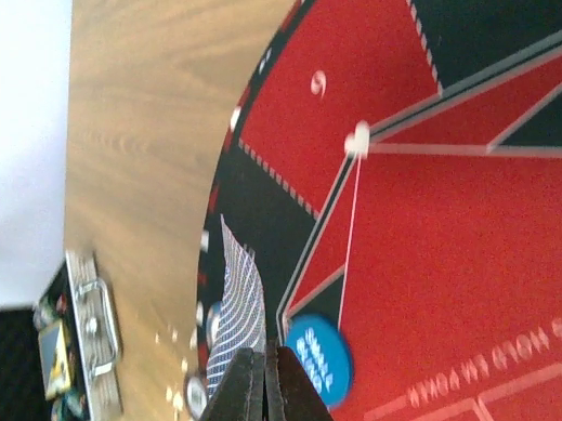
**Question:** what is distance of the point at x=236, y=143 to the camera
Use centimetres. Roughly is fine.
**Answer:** Approximately 29 centimetres.

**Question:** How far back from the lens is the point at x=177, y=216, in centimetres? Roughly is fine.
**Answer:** I'd say 36 centimetres.

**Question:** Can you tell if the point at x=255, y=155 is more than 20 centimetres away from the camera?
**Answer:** yep

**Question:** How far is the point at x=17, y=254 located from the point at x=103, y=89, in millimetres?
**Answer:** Around 330 millimetres.

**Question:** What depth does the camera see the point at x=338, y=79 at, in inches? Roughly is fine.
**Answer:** It's about 9 inches away.

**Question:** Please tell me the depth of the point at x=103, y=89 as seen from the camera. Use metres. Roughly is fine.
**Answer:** Around 0.50 metres.

